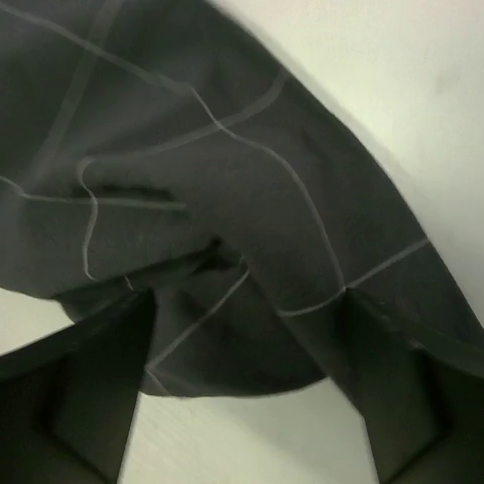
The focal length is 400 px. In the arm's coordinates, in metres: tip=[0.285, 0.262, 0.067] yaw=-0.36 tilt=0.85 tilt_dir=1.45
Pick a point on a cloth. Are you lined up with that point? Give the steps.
Cloth: at (123, 145)
Where the gripper would land if lowered straight down: (259, 288)
Error right in the picture ~ -0.077 m
Error up in the picture ~ 0.068 m
Picture right, in the arm's axes = (cos(yaw), sin(yaw)) = (cos(-0.36), sin(-0.36)) = (0.936, -0.352)
Picture up, in the arm's axes = (-sin(yaw), cos(yaw)) = (0.352, 0.936)
Move = error right * picture right + error up * picture up = -0.077 * (0.936, -0.352) + 0.068 * (0.352, 0.936) = (-0.048, 0.091) m
Target = tip + move = (0.285, 0.262) + (-0.048, 0.091) = (0.237, 0.353) m
Length of the move = sqrt((-0.048)**2 + 0.091**2) = 0.103 m
Lined up (within 0.02 m)? 0.103 >= 0.02, so no
